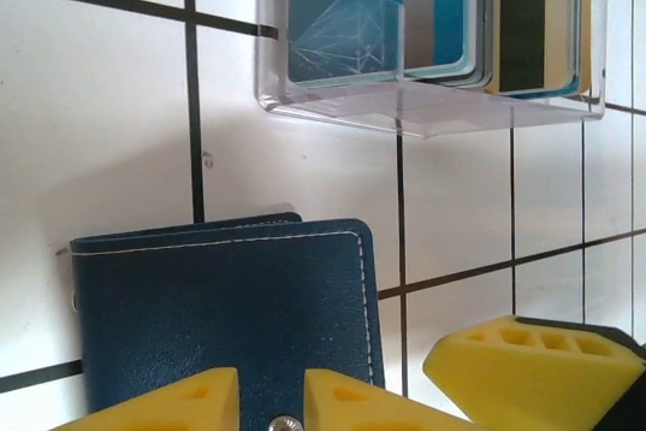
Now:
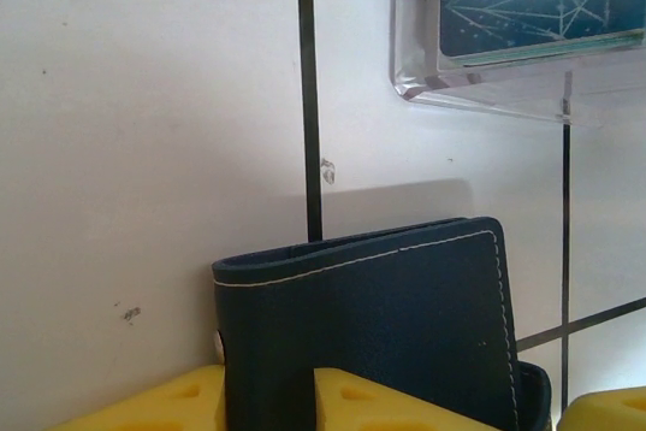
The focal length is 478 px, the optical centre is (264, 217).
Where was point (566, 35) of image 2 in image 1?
[361, 71]
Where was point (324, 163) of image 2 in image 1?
[205, 154]
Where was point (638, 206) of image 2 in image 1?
[461, 199]
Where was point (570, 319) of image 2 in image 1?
[407, 282]
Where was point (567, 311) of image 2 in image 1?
[404, 275]
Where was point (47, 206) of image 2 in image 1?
[1, 174]
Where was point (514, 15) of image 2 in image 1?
[332, 56]
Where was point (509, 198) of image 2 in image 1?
[353, 187]
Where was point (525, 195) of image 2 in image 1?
[366, 186]
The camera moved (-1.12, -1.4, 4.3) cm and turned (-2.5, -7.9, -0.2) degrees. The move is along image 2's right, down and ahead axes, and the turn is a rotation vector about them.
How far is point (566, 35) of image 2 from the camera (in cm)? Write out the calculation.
In image 1: (361, 71)
Lens distortion: small
With the camera's turn undone = (361, 71) rotated by (2.5, 7.9, 0.2) degrees = (435, 42)
Shift in x = 435 - 566 = -131 px
Pixels from centre = 435 - 264 = 171 px
Depth = (focal length · move right - pixels from centre · move ahead) / shift = (478 · (-1.12) - 171 · 4.3) / (-131) = (-535.36 - 735.3) / (-131) = -1270.66 / (-131) = 9.7 cm
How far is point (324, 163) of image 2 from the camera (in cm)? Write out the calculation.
In image 1: (205, 154)
Lens distortion: small
With the camera's turn undone = (205, 154) rotated by (2.5, 7.9, 0.2) degrees = (271, 133)
Shift in x = 271 - 324 = -53 px
Pixels from centre = 271 - 264 = 7 px
Depth = (focal length · move right - pixels from centre · move ahead) / shift = (478 · (-1.12) - 7 · 4.3) / (-53) = (-535.36 - 30.1) / (-53) = -565.46 / (-53) = 10.7 cm
